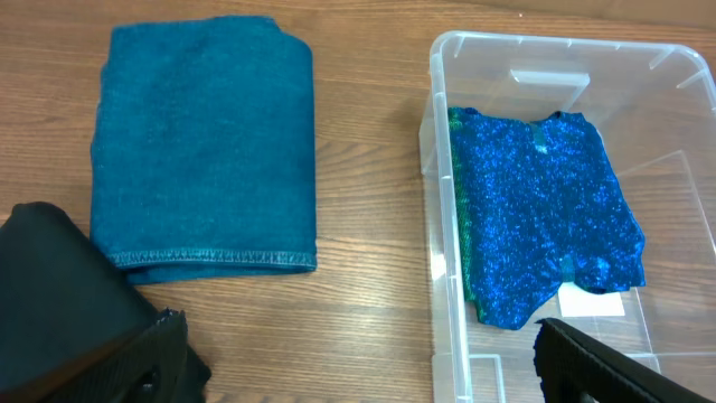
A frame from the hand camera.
[request] distance gripper fingertips→the blue denim cloth located at (205, 141) (centimeters)? A rough figure will do.
[reply] 33
[request] Is the shiny blue-green cloth located at (550, 231) right of the gripper or left of it?
[reply] right
[request] How far is the shiny blue-green cloth located at (550, 231) from me, looking through this camera (centimeters)? A rough figure will do.
[reply] 38
